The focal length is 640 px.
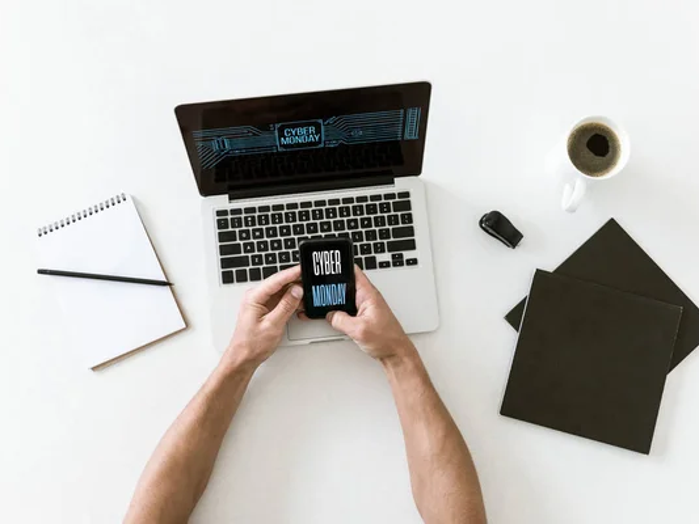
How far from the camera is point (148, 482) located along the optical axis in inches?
40.0

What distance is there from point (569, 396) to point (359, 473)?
1.20 ft

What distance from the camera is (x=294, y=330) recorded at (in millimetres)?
1065

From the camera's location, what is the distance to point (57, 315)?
1111mm

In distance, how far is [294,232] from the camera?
109cm

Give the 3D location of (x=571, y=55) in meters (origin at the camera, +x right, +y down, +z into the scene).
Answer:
(0.40, -0.37, 1.15)

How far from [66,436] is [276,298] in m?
0.43

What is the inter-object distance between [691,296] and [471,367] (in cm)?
39

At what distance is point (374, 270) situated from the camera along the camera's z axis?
3.53ft

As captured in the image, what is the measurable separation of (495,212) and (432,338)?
0.78 ft

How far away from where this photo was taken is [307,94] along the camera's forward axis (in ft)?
2.98

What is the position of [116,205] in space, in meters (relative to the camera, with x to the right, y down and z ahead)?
(-0.41, -0.10, 1.12)

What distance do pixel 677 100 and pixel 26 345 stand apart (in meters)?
1.21

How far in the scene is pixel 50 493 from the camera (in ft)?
3.52

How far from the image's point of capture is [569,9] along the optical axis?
1.15 meters

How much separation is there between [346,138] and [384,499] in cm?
59

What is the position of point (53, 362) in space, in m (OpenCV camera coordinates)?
(-0.51, 0.17, 1.10)

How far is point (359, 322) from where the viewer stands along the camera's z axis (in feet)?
3.30
